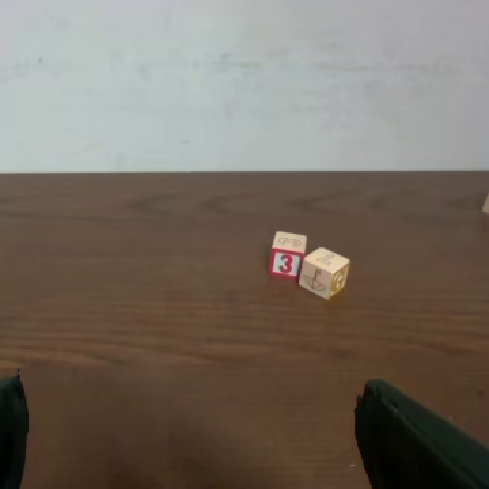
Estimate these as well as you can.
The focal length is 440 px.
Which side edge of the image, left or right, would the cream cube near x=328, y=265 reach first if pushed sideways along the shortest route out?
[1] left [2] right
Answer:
2
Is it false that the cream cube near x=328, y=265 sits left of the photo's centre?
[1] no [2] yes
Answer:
2
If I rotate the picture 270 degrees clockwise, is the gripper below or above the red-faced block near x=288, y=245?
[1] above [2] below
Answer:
2
